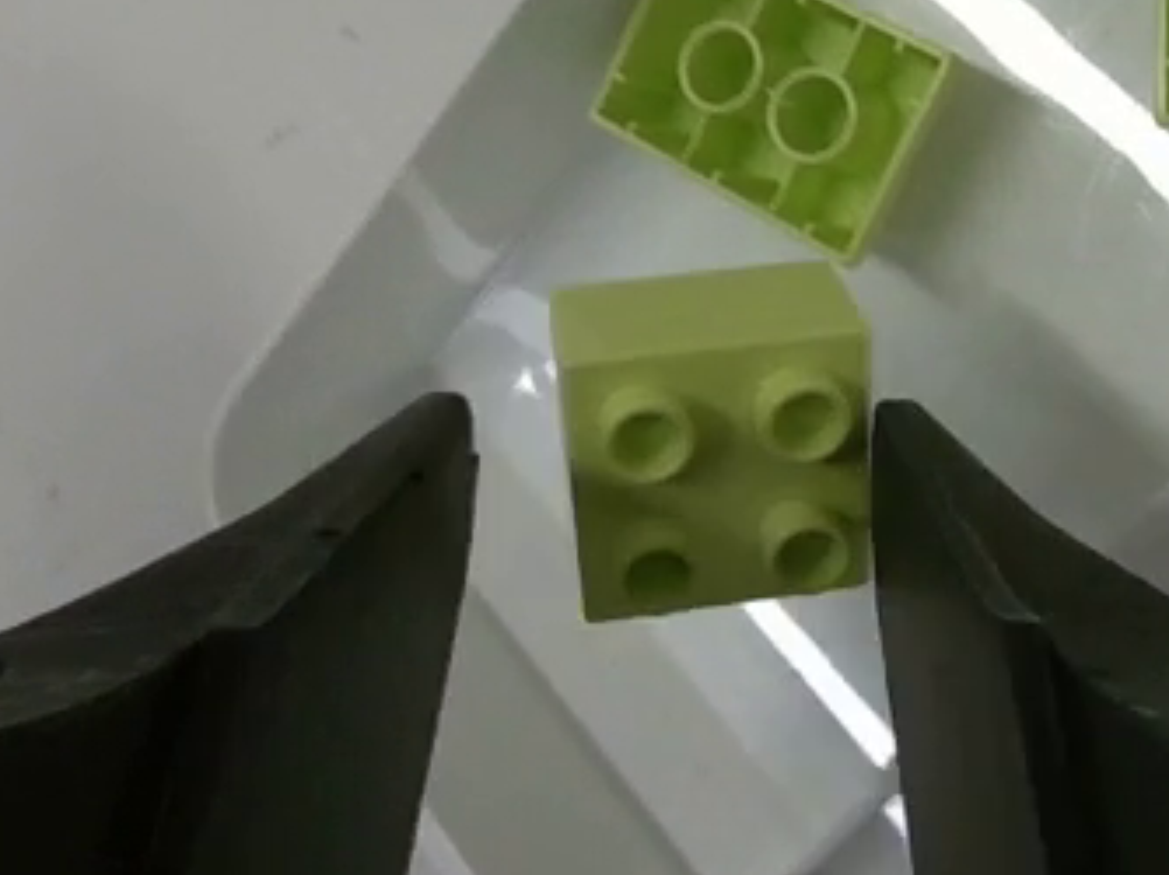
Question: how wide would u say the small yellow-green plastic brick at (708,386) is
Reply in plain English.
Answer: The real width of the small yellow-green plastic brick at (708,386) is roughly 30 millimeters.

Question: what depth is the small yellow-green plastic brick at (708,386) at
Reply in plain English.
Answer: In camera coordinates, the small yellow-green plastic brick at (708,386) has a depth of 137 millimeters.

